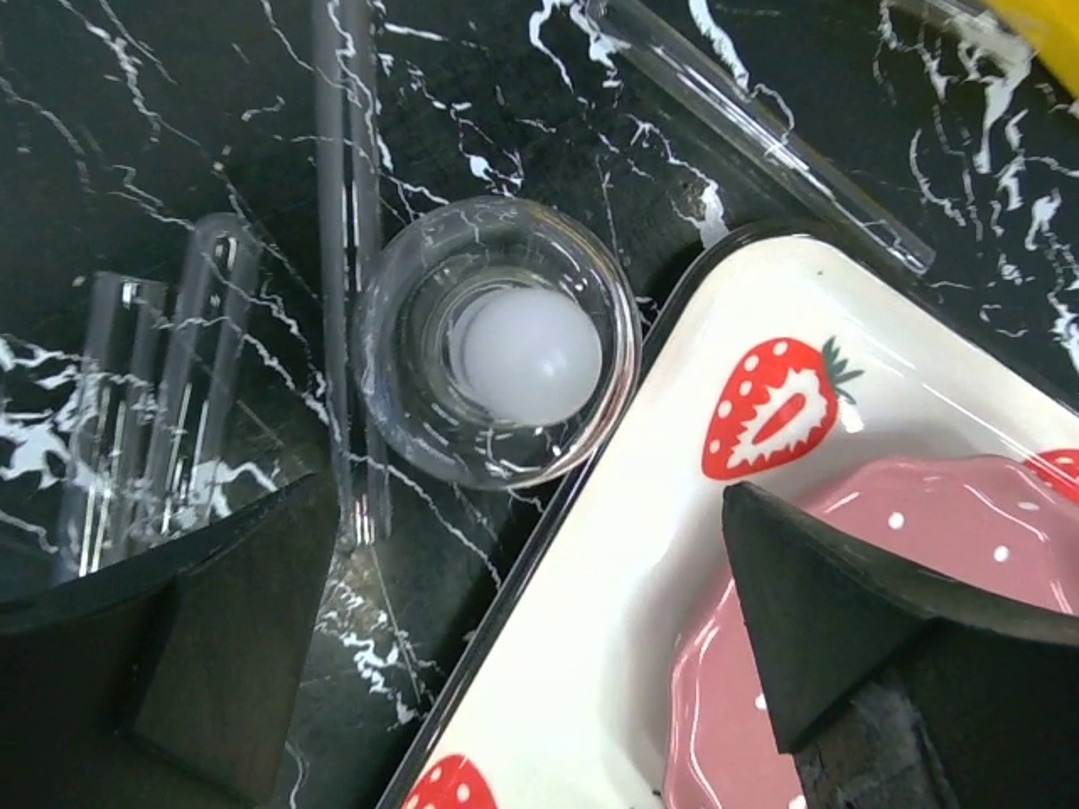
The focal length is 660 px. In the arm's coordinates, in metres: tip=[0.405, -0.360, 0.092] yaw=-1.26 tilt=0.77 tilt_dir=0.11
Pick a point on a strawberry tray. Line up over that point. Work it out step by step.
Strawberry tray: pixel (799, 369)
Where the gripper would land: (511, 468)
Offset right in the picture ≈ 0.113 m
Offset up in the picture ≈ 0.025 m
Picture right, in the arm's axes = (cos(yaw), sin(yaw)) = (cos(-1.26), sin(-1.26)) = (0.306, -0.952)
Picture up, in the arm's axes = (-sin(yaw), cos(yaw)) = (0.952, 0.306)
Move = offset right * picture right + offset up * picture up = 0.113 * (0.306, -0.952) + 0.025 * (0.952, 0.306) = (0.058, -0.100) m
New position = tip + move = (0.405, -0.360) + (0.058, -0.100) = (0.463, -0.460) m
Distance to move = sqrt(0.058^2 + (-0.100)^2) = 0.116 m
Lined up already (within 0.02 m)? 0.116 >= 0.02, so no
